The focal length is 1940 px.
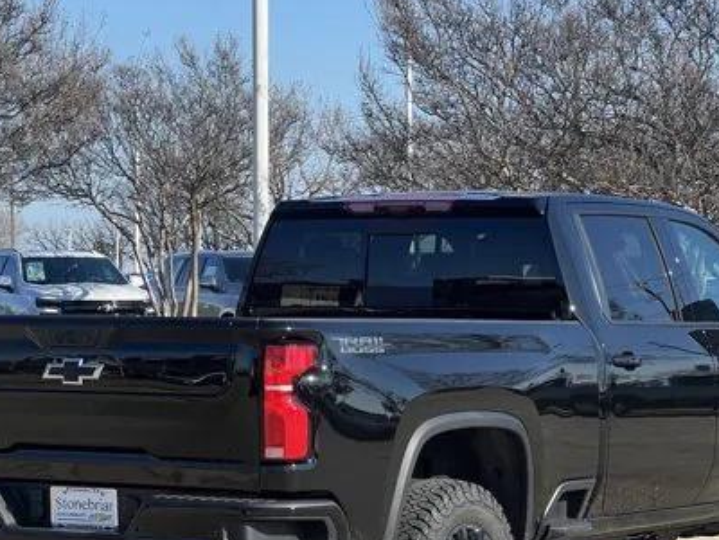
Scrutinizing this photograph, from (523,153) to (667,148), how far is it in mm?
1708

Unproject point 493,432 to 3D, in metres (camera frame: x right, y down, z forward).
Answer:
(0.52, 0.63, 7.53)

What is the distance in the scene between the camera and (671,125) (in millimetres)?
17553

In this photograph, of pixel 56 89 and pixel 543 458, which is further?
pixel 56 89

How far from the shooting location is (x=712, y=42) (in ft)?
59.2

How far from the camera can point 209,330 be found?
6.68 metres

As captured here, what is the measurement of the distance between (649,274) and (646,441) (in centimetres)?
86

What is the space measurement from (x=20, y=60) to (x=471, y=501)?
10392mm

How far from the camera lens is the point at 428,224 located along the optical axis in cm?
864

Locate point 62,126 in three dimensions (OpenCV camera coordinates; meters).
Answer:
(-2.78, -1.33, 18.15)

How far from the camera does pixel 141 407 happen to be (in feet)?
22.3

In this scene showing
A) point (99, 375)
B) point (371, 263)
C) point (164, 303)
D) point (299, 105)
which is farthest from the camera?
point (299, 105)

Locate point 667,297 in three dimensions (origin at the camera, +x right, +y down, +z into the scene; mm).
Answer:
(1393, 126, 8733)

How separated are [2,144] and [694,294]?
374 inches

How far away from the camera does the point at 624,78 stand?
59.7ft

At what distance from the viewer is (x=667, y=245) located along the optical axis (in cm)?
892

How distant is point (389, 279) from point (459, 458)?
1.29 m

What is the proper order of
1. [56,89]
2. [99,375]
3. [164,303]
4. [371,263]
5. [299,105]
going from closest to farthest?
1. [99,375]
2. [371,263]
3. [56,89]
4. [164,303]
5. [299,105]

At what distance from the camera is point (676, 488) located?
849cm

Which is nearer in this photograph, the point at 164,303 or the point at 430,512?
the point at 430,512

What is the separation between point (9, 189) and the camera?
18.5m

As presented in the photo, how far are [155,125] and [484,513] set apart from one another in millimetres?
31552

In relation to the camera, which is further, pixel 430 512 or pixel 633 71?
pixel 633 71
